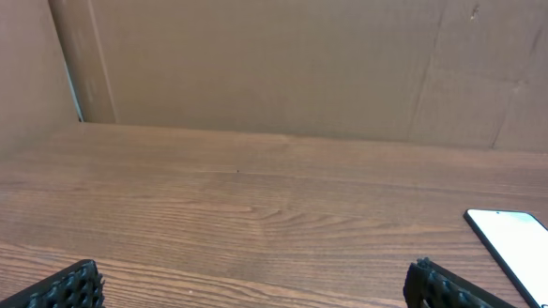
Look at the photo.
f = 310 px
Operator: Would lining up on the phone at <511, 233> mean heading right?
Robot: yes
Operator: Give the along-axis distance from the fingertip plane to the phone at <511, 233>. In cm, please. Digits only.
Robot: 20.2
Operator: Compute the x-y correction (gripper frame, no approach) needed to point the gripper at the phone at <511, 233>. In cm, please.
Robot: 29.5 right / 14.0 down
